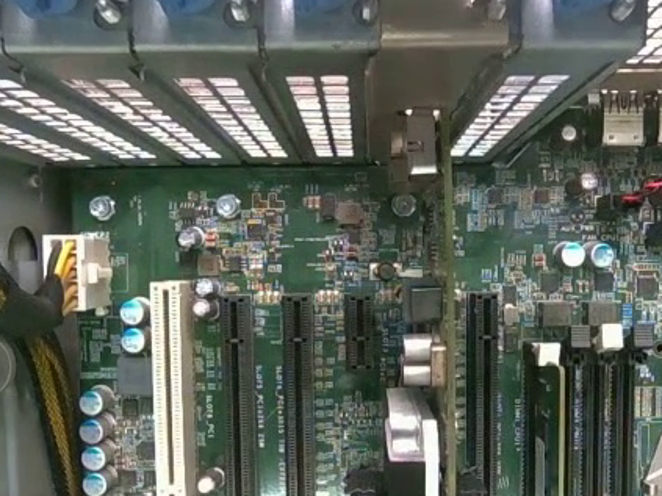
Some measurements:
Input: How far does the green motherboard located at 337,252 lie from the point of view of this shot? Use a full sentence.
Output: The green motherboard located at 337,252 appears at a camera distance of 20.9 cm.
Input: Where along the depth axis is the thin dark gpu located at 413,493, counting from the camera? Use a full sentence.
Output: In this image, the depth of the thin dark gpu located at 413,493 is roughly 12.9 cm.
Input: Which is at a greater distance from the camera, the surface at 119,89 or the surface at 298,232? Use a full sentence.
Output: Comparing the surface at 298,232 and the surface at 119,89, the more distant object is the surface at 298,232.
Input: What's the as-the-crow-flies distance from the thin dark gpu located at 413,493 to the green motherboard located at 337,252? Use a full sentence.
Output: In the real scene, the thin dark gpu located at 413,493 and the green motherboard located at 337,252 are separated by 9.7 cm, point to point.
